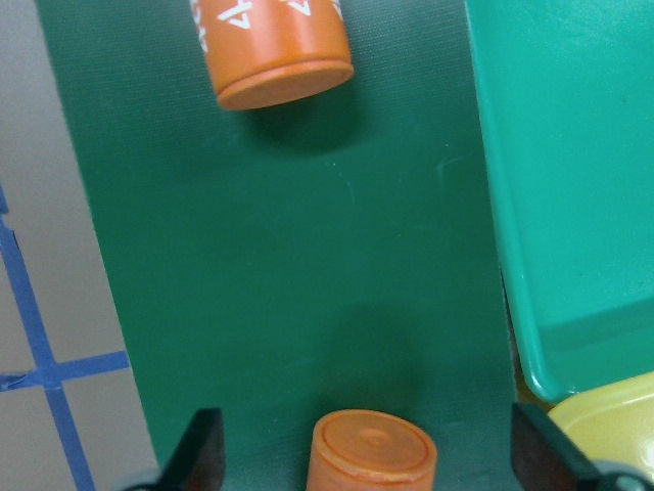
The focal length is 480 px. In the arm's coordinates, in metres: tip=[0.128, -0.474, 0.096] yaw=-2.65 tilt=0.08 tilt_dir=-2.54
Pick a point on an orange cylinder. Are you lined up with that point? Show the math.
Orange cylinder: at (273, 51)
Spot straight below the gripper: (353, 384)
Gap right in the image ≈ -0.026 m
Gap up in the image ≈ 0.115 m
Image right, in the arm's axes = (cos(yaw), sin(yaw)) = (cos(-2.65), sin(-2.65)) = (-0.882, -0.472)
Image up, in the arm's axes = (-sin(yaw), cos(yaw)) = (0.472, -0.882)
Move = gap right × image right + gap up × image up = -0.026 × (-0.882, -0.472) + 0.115 × (0.472, -0.882) = (0.077, -0.089) m
New position = tip + move = (0.128, -0.474) + (0.077, -0.089) = (0.205, -0.563) m
Length of the move = √(0.077² + (-0.089)²) = 0.118 m
Lined up (within 0.02 m)? 0.118 ≥ 0.02, so no
